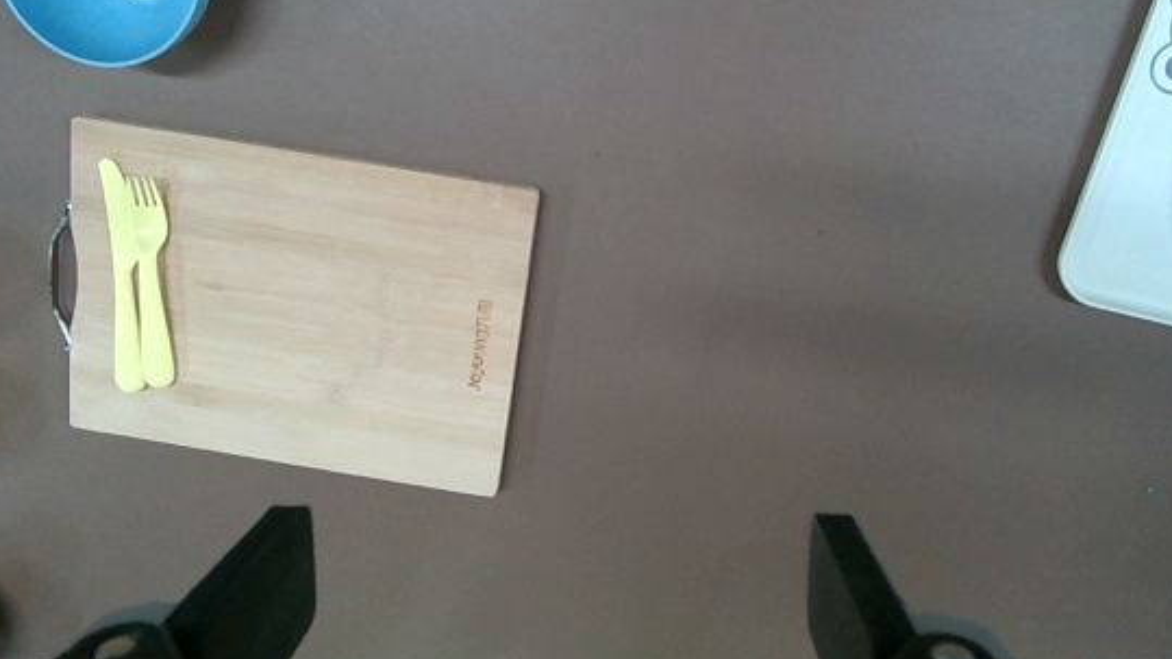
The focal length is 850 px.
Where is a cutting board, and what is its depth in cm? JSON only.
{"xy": [344, 296], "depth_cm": 60.8}
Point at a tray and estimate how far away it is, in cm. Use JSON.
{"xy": [1157, 249], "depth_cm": 59.2}
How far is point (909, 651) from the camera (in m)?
0.111
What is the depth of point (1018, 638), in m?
0.662
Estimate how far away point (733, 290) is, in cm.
61.1
